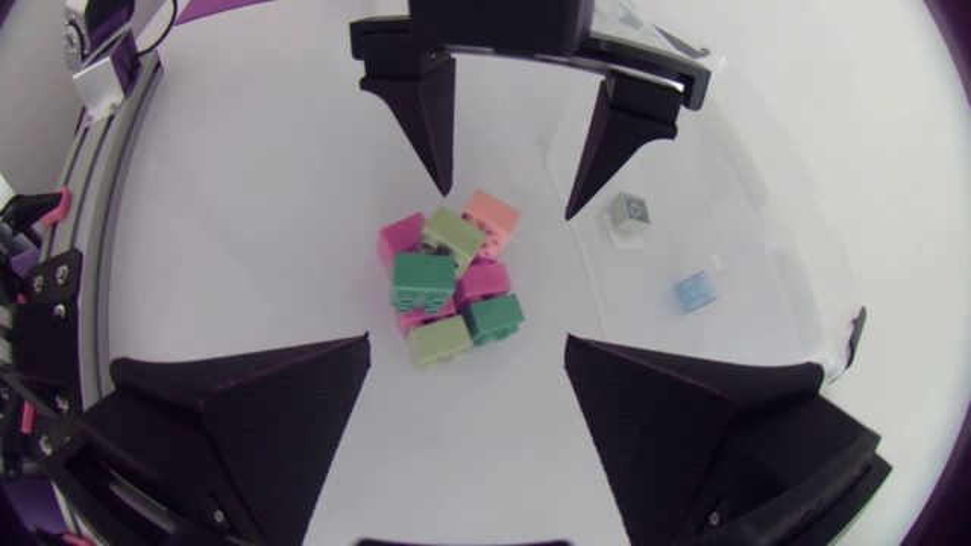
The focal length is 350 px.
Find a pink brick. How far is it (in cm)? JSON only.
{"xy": [399, 237], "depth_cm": 21.4}
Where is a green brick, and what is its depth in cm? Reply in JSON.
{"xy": [440, 342], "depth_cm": 19.2}
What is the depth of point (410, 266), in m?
0.17
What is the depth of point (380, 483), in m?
0.17
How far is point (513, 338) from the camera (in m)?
0.24
